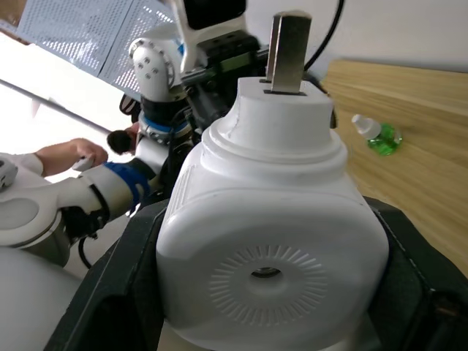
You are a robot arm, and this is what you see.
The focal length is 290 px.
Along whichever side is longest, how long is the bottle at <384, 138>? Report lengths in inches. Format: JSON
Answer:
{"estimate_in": 3}
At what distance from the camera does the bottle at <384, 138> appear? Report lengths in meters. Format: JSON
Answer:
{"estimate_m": 0.45}
